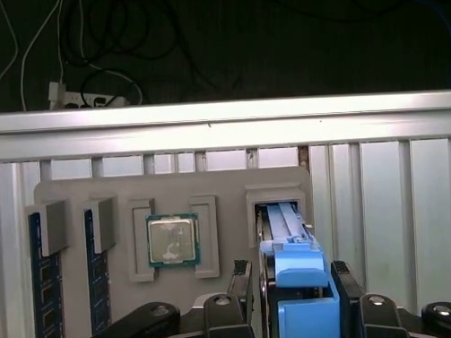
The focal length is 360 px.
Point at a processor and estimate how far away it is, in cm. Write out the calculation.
Position in the image: (171, 240)
Edges: (171, 216), (175, 266)
Size in pixels = √((175 − 171)² + (266 − 216)²) = 50 px
True size ≈ 3.7 cm
Distance from the camera = focal length × true size / size in pixels = 360 × 3.7 / 50 = 26.6 cm
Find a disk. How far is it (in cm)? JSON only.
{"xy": [288, 228], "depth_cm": 17.4}
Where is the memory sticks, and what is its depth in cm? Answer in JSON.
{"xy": [42, 277], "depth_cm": 24.3}
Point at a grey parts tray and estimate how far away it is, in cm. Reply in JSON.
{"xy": [103, 186], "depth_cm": 26.5}
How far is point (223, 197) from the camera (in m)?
0.267
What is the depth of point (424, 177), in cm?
28.0
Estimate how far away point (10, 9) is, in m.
1.103
